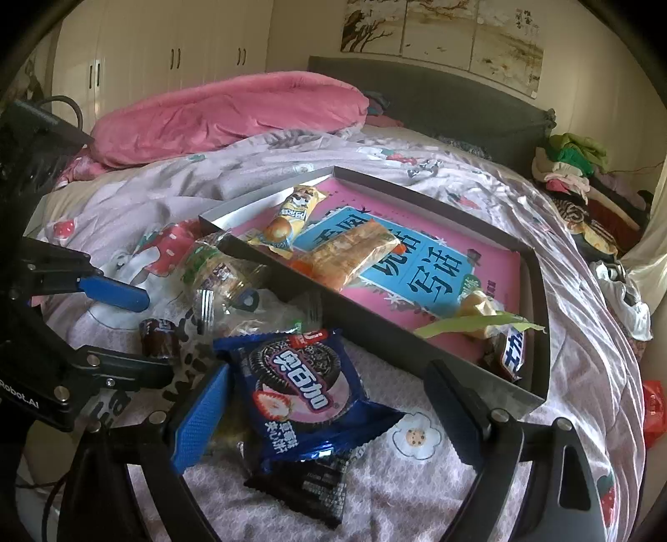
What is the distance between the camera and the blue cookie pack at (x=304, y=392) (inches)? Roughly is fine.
4 inches from the camera.
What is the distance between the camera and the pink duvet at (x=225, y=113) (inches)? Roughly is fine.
22 inches from the camera.
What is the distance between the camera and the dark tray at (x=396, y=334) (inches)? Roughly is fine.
5 inches from the camera.
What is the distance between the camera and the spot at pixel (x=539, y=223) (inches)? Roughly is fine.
17 inches from the camera.
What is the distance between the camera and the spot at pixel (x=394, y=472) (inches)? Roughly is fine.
4 inches from the camera.
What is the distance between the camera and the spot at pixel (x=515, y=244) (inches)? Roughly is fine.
10 inches from the camera.
